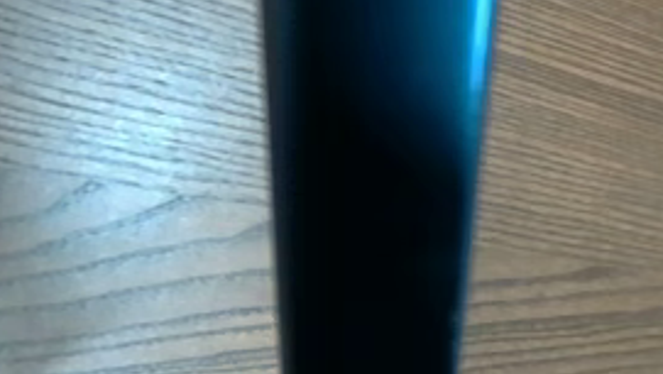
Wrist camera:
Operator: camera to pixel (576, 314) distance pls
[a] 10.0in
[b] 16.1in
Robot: b
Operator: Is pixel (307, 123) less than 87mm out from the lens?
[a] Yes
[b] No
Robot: a
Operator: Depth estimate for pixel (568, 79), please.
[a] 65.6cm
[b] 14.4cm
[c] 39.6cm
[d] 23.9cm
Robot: c
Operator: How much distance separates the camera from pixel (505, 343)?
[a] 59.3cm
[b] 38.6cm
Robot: b
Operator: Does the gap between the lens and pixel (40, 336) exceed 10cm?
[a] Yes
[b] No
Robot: a
